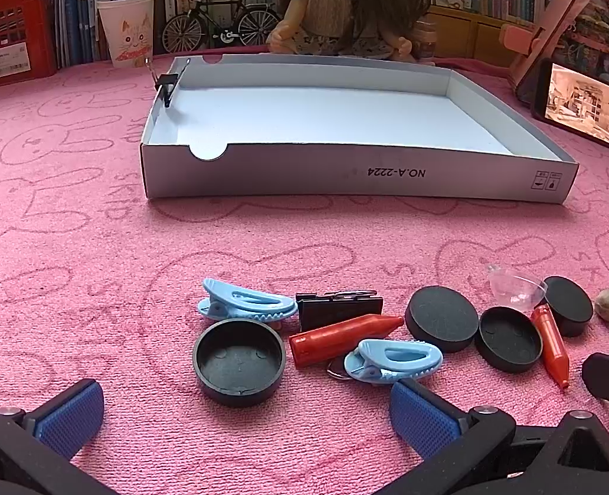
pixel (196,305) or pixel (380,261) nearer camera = pixel (196,305)
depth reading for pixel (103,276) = 19.6 centimetres
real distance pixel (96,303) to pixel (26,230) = 8.5 centimetres
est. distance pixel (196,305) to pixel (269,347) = 4.4 centimetres
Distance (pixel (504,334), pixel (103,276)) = 19.2 centimetres
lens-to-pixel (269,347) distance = 16.2 centimetres
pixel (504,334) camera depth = 18.8 centimetres
